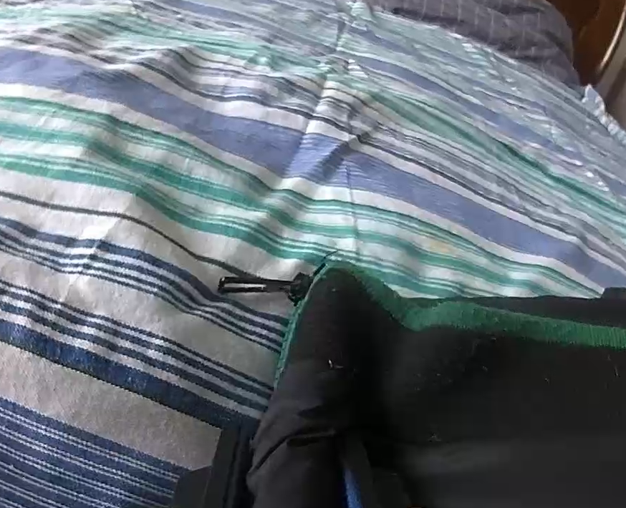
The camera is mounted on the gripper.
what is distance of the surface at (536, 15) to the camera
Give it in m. 1.129
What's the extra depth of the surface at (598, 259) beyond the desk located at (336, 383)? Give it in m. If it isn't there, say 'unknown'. unknown
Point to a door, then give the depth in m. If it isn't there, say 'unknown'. unknown
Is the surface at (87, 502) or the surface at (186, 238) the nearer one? surface at (87, 502)
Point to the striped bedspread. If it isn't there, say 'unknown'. (39, 174)
